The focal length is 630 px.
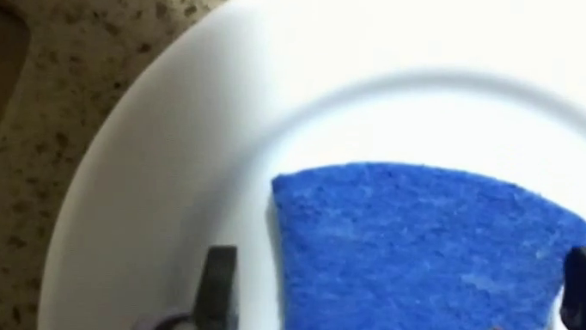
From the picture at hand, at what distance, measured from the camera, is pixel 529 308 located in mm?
165

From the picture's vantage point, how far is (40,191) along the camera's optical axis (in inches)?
7.19

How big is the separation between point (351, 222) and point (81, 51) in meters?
0.09

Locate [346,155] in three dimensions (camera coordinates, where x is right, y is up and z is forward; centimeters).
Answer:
(1.5, 0.2, 17.6)

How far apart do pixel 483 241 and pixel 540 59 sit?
5.0 centimetres

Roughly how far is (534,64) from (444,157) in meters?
0.03

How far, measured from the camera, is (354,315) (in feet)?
0.54

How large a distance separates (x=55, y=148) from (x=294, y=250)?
0.249 ft

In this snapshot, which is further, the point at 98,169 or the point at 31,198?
the point at 31,198

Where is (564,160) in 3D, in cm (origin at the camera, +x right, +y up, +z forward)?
(7.5, 0.1, 17.6)

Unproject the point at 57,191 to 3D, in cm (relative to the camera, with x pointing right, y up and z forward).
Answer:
(-6.9, -0.8, 18.2)

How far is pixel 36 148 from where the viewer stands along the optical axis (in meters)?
0.18

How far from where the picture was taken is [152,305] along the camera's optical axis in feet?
0.55

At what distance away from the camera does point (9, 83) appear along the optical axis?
337 millimetres

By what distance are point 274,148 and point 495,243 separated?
0.209 ft

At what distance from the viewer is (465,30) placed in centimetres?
16.7

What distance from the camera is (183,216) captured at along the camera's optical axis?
16.8cm

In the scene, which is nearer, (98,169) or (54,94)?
(98,169)

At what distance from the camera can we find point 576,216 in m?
0.17

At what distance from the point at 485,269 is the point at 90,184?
105 millimetres
